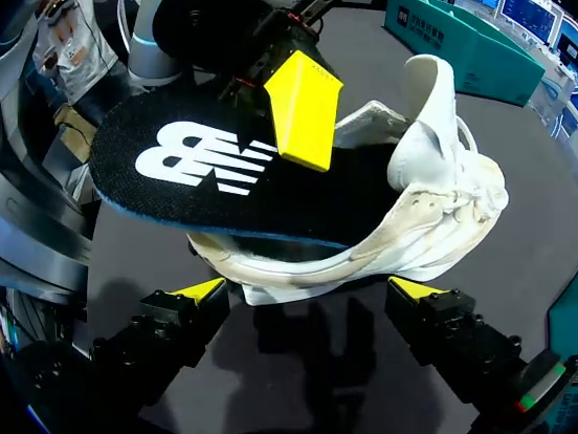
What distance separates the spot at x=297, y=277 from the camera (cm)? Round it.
11cm
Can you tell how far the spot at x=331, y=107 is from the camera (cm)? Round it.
8cm
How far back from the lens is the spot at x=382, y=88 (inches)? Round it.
11in
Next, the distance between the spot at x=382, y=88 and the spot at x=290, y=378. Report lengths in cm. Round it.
40cm
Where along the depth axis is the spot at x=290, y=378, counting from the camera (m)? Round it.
0.15m
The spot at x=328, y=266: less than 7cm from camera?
no
